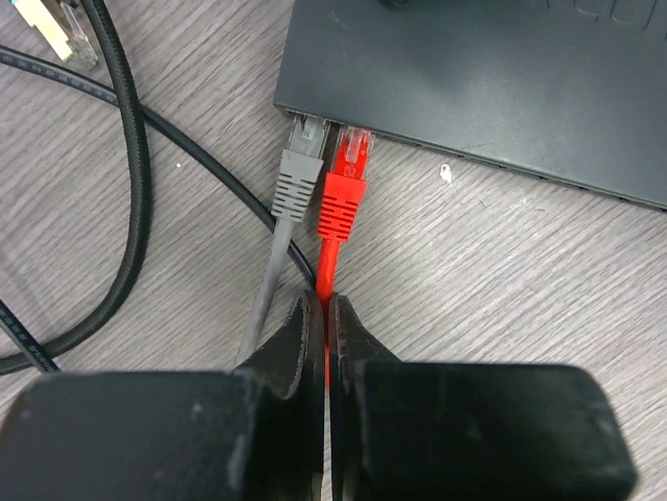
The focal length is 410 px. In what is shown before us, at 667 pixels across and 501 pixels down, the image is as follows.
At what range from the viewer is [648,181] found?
122mm

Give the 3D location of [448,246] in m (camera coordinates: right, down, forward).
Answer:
(0.042, -0.002, 0.151)

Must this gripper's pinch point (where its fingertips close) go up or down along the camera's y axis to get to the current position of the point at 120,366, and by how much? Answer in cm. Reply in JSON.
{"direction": "down", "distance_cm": 2.6}

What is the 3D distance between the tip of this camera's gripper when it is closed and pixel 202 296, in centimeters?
4.7

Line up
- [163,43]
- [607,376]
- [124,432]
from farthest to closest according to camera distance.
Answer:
[607,376] → [163,43] → [124,432]

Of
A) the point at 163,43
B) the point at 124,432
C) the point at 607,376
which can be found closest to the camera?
the point at 124,432

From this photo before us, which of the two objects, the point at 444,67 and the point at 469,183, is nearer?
the point at 444,67

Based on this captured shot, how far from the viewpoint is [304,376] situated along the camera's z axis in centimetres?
7.4

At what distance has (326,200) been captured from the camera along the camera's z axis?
5.20 inches

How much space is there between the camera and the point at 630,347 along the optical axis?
15.7cm

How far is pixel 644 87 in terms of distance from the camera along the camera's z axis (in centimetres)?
11.7

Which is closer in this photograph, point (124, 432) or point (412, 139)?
point (124, 432)

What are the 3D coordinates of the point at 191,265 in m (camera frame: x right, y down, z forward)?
(-0.053, 0.005, 0.152)

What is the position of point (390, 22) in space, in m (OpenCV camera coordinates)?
(0.016, -0.064, 0.114)

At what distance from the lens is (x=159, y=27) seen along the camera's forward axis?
0.14m

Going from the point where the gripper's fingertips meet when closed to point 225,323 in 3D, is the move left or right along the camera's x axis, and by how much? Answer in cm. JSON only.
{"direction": "left", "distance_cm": 3.8}

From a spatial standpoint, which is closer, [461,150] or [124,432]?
[124,432]

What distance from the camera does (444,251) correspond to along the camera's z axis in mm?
151

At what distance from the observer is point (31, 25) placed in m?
0.12

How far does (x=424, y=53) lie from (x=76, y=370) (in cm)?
16.9

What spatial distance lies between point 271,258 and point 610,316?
13.0 centimetres

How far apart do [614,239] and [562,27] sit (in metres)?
0.08

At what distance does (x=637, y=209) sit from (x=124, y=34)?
0.19m

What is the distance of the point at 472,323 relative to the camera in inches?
6.14

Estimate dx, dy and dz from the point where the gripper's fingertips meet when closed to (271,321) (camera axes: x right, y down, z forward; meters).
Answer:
(-0.021, 0.008, 0.006)

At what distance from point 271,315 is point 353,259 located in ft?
0.12
